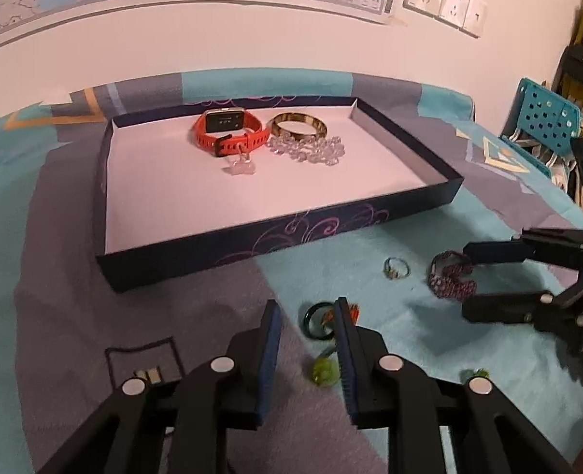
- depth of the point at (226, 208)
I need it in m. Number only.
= 0.212
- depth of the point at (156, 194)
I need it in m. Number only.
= 0.211
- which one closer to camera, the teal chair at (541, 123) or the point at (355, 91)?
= point at (355, 91)
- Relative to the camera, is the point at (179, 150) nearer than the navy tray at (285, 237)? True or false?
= false
